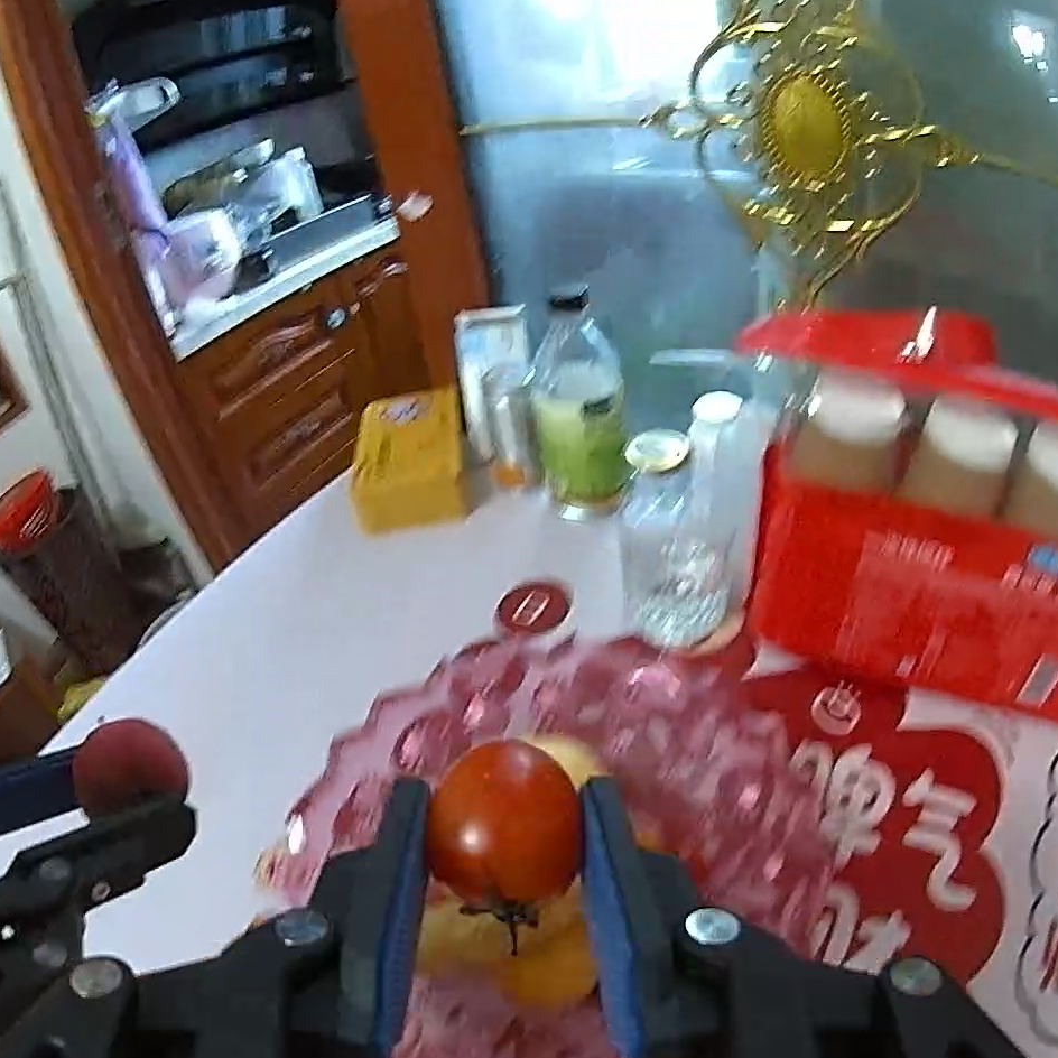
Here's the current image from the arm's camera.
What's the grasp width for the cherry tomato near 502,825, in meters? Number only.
0.026
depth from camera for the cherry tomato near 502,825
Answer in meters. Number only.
0.108
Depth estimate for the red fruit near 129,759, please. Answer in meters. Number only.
0.158
